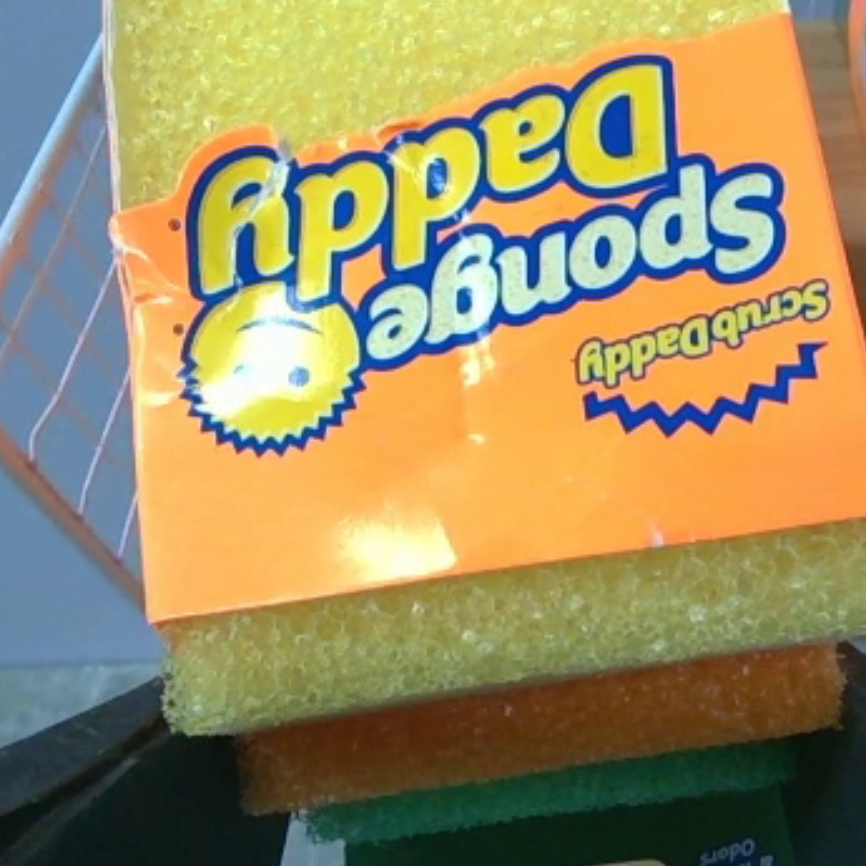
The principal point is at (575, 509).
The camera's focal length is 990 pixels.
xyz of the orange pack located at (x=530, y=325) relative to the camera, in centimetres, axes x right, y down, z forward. (-0.4, -1.8, 9.6)
